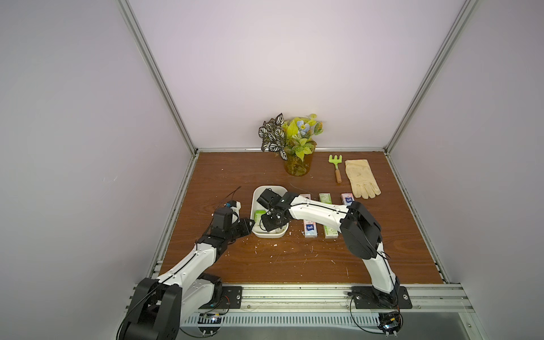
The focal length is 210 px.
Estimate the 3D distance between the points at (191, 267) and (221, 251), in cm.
13.2
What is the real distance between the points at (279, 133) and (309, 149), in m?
0.160
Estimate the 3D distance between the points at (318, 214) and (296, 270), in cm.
36.0
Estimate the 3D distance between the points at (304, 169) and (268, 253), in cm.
46.6
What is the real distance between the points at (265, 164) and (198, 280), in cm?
67.1
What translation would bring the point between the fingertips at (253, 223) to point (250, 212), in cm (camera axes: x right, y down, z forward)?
-1.5, -4.1, 1.9
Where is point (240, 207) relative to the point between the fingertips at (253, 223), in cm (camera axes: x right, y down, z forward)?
-4.9, -7.6, -4.6
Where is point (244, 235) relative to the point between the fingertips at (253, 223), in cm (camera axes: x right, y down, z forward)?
-2.3, 2.1, -9.9
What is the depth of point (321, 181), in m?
1.098
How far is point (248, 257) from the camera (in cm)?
84.5
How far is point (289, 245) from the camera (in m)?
0.877
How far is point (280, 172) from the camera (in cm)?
112.3
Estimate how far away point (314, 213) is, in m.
0.591
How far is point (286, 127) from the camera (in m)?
1.003
